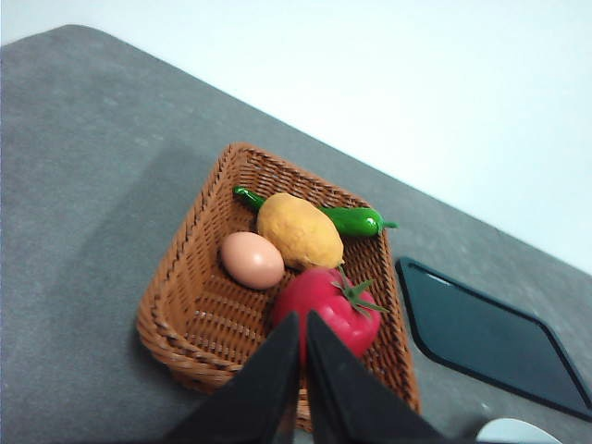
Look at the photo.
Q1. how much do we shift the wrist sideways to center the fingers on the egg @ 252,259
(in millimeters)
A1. left 43 millimeters

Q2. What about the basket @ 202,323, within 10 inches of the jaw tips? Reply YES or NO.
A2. YES

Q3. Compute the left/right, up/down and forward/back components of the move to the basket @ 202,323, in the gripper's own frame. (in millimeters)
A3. left 78 millimeters, down 114 millimeters and forward 169 millimeters

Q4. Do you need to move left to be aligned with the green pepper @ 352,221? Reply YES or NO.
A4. NO

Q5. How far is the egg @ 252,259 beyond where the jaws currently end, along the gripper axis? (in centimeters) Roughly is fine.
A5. 21 centimeters

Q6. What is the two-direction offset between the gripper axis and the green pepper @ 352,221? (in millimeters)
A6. right 52 millimeters and down 84 millimeters

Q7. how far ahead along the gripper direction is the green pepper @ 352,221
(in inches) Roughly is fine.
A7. 12 inches

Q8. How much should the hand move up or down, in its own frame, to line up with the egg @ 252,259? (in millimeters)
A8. down 80 millimeters

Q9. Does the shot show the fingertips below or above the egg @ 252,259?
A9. below

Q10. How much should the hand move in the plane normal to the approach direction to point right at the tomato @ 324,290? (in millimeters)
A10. right 14 millimeters and down 82 millimeters

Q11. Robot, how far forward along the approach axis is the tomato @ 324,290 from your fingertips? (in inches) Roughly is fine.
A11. 6 inches

